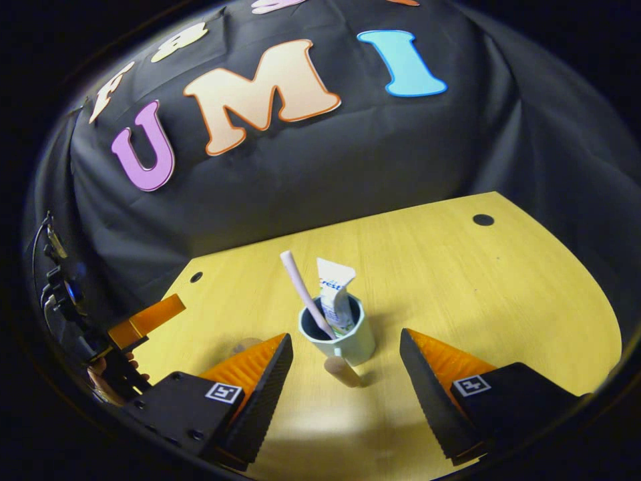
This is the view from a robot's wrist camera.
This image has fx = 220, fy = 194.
what's the real distance the yellow wood-grain counter at (483, 293) to the surface at (240, 345)
Give it in cm.
42.5 centimetres

Which is the more distant of the yellow wood-grain counter at (483, 293) and the surface at (338, 395)?
The yellow wood-grain counter at (483, 293)

How far away does the surface at (368, 168) sit from the point where this was shot (cm)?
54.1 centimetres

I'm trying to figure out how much farther back the surface at (181, 264) is than the surface at (240, 211). Any idea (cm)?
9.3 centimetres

How distant is the surface at (358, 193) from the surface at (368, 168) (cm)?
8.4 centimetres

